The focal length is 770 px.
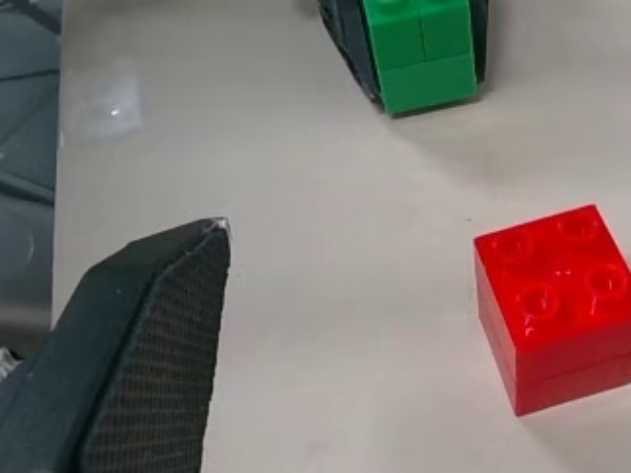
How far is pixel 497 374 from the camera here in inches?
7.76

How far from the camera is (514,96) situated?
0.814 ft

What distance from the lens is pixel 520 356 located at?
15.6 centimetres

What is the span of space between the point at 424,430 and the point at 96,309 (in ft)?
0.438

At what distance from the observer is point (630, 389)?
0.187 m

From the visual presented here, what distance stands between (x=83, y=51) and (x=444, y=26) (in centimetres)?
15.6

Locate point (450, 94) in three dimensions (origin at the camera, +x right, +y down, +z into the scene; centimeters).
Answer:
(4.3, -4.5, 24.0)

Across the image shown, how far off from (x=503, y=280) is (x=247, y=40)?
16.7cm

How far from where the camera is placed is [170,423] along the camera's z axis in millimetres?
80

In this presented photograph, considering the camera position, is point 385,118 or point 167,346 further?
point 385,118

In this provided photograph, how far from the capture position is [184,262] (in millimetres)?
88

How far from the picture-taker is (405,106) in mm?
242

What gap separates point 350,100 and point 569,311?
5.12 inches

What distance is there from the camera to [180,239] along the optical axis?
0.094m

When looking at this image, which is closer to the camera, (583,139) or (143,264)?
(143,264)

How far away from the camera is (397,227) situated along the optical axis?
0.229 meters

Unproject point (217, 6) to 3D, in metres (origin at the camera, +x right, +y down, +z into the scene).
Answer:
(-0.038, -0.091, 0.307)

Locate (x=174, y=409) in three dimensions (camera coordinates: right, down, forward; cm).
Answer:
(-1.4, 1.7, 8.1)

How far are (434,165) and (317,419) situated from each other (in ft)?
0.282

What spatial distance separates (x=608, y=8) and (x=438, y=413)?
0.160m
